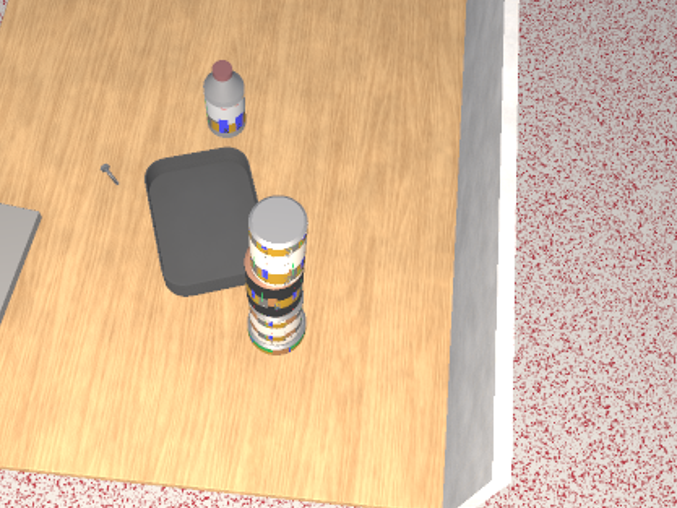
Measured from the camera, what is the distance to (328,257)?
4.630ft

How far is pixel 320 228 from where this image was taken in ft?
4.691

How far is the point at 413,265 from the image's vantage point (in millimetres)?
1415

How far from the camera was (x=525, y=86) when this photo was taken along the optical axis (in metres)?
2.479

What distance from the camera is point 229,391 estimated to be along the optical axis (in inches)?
51.93

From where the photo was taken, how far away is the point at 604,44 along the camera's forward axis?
2.553 meters

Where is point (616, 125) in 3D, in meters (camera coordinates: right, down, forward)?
(0.747, -0.345, 2.448)

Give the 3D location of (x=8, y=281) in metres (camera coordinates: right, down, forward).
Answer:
(-0.477, 0.040, 1.340)

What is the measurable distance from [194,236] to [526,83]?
1.374 m

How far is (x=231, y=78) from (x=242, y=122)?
0.111 metres

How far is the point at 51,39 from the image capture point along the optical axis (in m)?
1.535

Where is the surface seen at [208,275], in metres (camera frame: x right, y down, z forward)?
(-0.195, 0.031, 1.384)

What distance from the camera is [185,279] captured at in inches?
54.27

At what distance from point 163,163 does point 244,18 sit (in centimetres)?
33.0

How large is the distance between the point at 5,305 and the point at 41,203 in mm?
172

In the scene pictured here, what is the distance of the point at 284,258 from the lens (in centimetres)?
103.3
